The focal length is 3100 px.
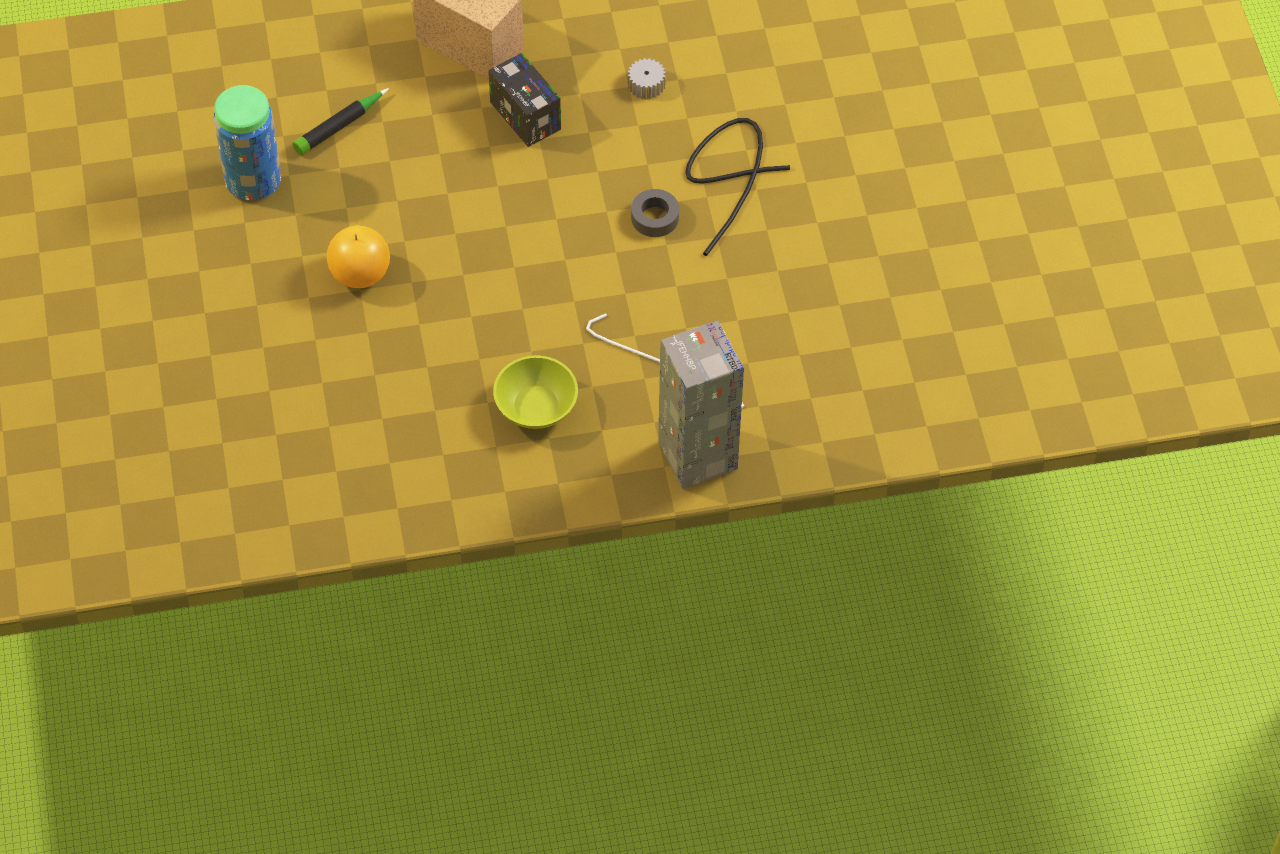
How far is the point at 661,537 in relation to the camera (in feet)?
13.958

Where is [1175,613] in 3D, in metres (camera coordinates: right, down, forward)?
(0.724, 0.252, 4.195)

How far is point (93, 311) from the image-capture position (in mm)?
3558

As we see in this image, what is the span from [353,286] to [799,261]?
51.7cm

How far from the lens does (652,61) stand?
3.734m

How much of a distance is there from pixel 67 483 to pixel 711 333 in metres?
0.739

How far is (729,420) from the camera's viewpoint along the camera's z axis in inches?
132.03

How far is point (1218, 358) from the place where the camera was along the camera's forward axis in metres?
3.533

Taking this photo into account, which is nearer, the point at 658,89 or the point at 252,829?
the point at 658,89

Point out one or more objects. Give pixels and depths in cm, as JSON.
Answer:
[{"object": "box", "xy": [700, 403], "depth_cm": 330.0}]

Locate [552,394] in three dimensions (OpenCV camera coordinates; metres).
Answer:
(-0.099, -0.037, 3.495)

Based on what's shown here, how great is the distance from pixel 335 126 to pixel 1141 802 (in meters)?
1.369

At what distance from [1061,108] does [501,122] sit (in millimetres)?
673

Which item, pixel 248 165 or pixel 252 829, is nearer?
pixel 248 165

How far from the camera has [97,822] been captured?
401.6 centimetres

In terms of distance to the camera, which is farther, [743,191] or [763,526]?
[763,526]

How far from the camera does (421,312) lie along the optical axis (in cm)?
356.0

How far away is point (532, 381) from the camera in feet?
11.486
